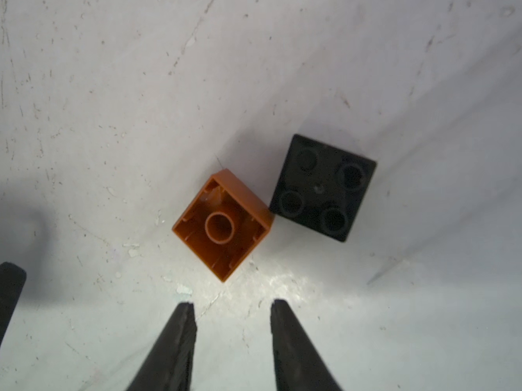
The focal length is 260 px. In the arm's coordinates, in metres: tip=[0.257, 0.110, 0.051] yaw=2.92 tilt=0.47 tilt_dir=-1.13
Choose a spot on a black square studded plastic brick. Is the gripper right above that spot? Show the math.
Black square studded plastic brick: at (324, 178)
Spot straight below the gripper: (255, 265)
Error right in the image ≈ 0.031 m
Error up in the image ≈ 0.046 m
Image right, in the arm's axes = (cos(yaw), sin(yaw)) = (cos(2.92), sin(2.92)) = (-0.976, 0.220)
Image up, in the arm's axes = (-sin(yaw), cos(yaw)) = (-0.220, -0.976)
Move = error right · image right + error up · image up = 0.031 · (-0.976, 0.220) + 0.046 · (-0.220, -0.976) = (-0.040, -0.038) m
Goal = tip + move = (0.257, 0.110) + (-0.040, -0.038) = (0.217, 0.072) m
Distance to move = √((-0.040)² + (-0.038)²) = 0.055 m
Lined up (within 0.02 m)? 0.055 ≥ 0.02, so no
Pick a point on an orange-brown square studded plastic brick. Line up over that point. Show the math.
Orange-brown square studded plastic brick: at (225, 222)
Spot straight below the gripper: (255, 265)
Error right in the image ≈ -0.011 m
Error up in the image ≈ 0.025 m
Image right, in the arm's axes = (cos(yaw), sin(yaw)) = (cos(2.92), sin(2.92)) = (-0.976, 0.220)
Image up, in the arm's axes = (-sin(yaw), cos(yaw)) = (-0.220, -0.976)
Move = error right · image right + error up · image up = -0.011 · (-0.976, 0.220) + 0.025 · (-0.220, -0.976) = (0.005, -0.027) m
Goal = tip + move = (0.257, 0.110) + (0.005, -0.027) = (0.262, 0.083) m
Distance to move = √(0.005² + (-0.027)²) = 0.027 m
Lined up to begin with (within 0.02 m)? 0.027 ≥ 0.02, so no
